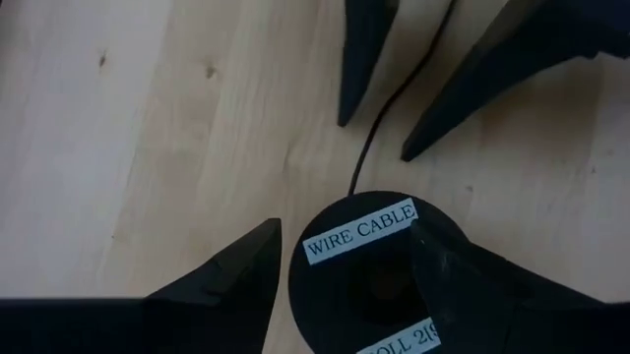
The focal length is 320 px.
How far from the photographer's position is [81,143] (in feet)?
0.586

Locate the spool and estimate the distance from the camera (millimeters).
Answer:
(379, 265), 118 millimeters

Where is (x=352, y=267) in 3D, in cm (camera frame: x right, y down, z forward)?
(1.3, 3.3, 11.9)

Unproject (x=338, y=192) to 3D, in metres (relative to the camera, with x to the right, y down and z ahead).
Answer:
(0.010, 0.006, 0.147)

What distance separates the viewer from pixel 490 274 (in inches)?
2.65

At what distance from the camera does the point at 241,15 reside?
6.59 inches

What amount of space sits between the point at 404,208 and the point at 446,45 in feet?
0.268

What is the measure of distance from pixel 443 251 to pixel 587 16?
0.071 meters

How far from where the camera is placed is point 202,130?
16.4 centimetres

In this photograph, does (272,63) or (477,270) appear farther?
(272,63)

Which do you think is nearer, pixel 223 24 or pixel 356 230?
pixel 356 230

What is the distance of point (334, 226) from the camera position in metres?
0.122

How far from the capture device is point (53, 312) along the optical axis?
0.115 feet

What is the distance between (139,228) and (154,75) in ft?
0.274

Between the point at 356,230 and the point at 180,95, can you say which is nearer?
the point at 356,230

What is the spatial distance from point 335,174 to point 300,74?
5.3cm

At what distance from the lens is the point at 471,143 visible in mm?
139

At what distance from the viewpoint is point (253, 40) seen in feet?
0.539
